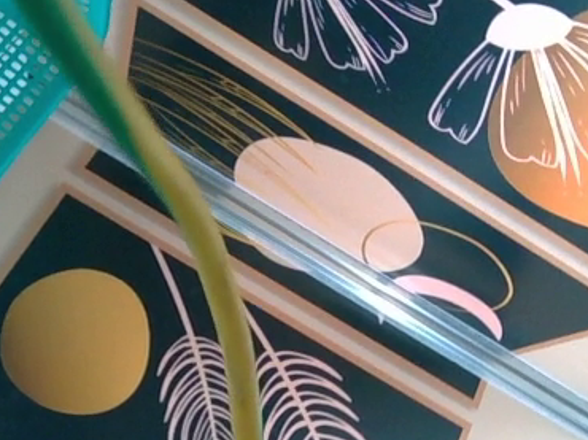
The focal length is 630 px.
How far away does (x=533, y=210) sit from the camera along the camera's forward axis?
0.625 metres

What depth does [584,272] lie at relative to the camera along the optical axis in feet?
2.187

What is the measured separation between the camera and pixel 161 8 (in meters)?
0.617

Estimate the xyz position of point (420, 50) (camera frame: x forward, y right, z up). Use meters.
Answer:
(0.527, 0.101, 0.136)

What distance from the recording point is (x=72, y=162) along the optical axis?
80.5 centimetres

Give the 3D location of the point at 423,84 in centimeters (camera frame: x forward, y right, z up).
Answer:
(55.5, 10.9, 11.4)

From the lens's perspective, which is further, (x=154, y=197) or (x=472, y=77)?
(x=154, y=197)

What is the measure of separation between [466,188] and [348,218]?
0.574ft

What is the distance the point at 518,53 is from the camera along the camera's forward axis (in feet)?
1.612

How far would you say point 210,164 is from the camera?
2.692 ft

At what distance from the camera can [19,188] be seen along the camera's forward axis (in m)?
0.768

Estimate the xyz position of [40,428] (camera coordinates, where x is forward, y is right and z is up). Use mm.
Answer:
(682, -290, -238)

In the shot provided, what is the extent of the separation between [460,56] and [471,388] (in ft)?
1.699

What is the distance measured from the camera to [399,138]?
0.624 metres

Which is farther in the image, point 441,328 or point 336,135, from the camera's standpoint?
point 441,328

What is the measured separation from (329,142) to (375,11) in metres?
0.182

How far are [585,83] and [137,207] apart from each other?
53.7cm

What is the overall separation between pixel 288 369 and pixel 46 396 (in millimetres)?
299

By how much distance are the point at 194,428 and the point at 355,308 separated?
0.269m

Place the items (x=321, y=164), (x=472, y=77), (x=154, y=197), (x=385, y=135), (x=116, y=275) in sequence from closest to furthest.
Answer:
(x=472, y=77), (x=385, y=135), (x=321, y=164), (x=116, y=275), (x=154, y=197)

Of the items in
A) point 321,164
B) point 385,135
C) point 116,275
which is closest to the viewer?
point 385,135

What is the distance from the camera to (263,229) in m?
0.837

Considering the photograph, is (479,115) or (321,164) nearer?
(479,115)
